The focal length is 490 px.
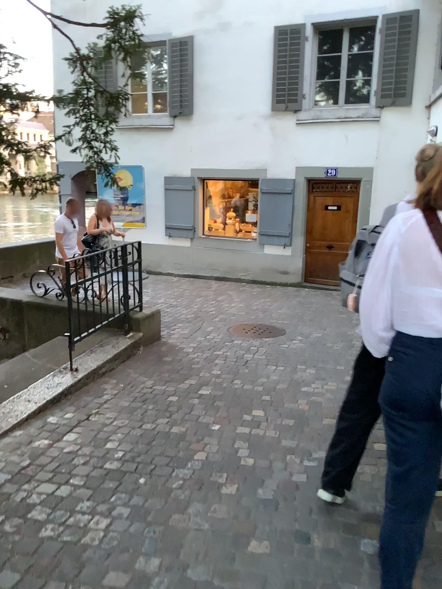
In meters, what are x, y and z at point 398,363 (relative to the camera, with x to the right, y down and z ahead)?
(0.55, 0.23, 1.52)

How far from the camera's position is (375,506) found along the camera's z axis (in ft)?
8.02

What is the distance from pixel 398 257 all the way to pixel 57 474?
221cm

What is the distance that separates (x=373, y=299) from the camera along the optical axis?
5.13ft

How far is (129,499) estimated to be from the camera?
2.49 metres

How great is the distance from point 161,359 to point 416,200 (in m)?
3.67

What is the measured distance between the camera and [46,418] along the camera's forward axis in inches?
135

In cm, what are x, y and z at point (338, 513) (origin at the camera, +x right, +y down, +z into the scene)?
(57, 109, 237)

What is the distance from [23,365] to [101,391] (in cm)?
84

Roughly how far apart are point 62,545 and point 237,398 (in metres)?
1.89

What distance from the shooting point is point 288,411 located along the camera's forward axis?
3545 mm

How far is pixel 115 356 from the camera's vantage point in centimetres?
468

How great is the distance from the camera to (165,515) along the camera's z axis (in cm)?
235

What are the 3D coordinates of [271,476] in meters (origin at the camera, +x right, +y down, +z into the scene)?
(0.28, 1.03, 2.69)

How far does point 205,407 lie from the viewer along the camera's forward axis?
3645 millimetres

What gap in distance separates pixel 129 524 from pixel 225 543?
47cm

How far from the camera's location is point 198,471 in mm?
2744
